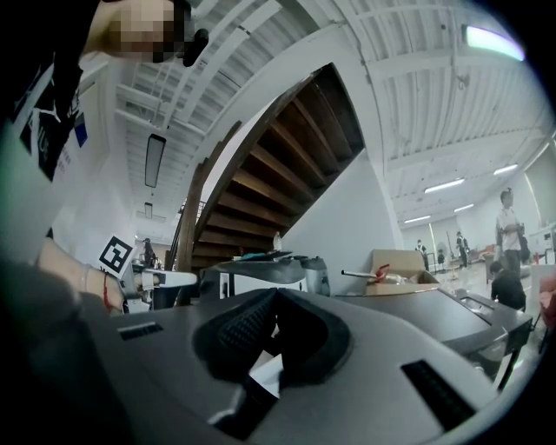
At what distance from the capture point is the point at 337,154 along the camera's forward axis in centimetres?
165.0

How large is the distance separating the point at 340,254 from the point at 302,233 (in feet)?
2.081

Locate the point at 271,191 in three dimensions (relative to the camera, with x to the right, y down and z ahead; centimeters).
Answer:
(-7.9, -38.1, 151.0)

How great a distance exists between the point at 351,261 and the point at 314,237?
600 millimetres

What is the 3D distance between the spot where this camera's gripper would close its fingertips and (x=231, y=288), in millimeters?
652

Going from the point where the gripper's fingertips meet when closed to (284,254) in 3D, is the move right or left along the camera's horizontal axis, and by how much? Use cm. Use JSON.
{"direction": "right", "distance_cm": 4.6}

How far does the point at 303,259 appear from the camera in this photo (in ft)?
4.506

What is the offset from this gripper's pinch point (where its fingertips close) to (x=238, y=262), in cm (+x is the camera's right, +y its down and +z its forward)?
(-22.8, 17.7, 63.2)

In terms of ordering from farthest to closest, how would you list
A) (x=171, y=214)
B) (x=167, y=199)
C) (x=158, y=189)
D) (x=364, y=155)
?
(x=171, y=214) → (x=167, y=199) → (x=158, y=189) → (x=364, y=155)

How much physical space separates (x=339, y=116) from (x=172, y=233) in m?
6.250

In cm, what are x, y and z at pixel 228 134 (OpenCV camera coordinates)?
(-55.2, -99.0, 122.6)

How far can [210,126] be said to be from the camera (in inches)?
44.89

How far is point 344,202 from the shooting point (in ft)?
5.593

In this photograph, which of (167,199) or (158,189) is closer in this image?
(158,189)

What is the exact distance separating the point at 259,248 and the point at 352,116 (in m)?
2.270

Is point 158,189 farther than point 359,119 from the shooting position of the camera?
Yes

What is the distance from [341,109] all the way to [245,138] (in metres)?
1.149

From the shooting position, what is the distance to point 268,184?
4.842ft

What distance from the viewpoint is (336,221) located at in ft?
5.666

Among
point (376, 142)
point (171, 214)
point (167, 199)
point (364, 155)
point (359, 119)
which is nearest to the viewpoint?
point (359, 119)

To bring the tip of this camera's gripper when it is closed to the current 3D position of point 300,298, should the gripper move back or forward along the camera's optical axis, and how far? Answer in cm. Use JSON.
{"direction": "back", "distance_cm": 2.2}

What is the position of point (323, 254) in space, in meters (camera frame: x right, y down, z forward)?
(0.636, 0.424, 1.754)

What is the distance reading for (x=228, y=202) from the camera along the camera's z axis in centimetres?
128.5

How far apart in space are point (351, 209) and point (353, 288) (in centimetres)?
102.9

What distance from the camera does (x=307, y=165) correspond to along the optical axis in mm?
1460

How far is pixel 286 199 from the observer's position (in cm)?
173.4
